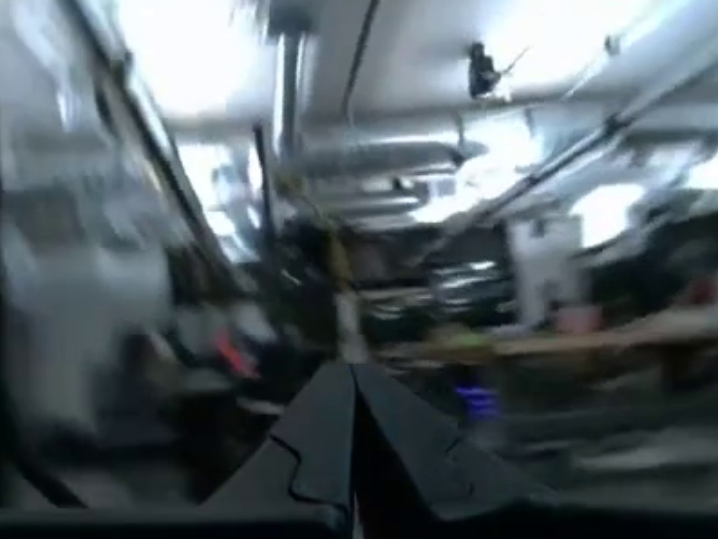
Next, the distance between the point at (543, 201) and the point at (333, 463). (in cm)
Approximately 372.0 centimeters.

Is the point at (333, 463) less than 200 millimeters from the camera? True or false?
True.

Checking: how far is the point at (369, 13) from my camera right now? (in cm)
300.6 centimeters.

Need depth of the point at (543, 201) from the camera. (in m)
3.608 meters or so.

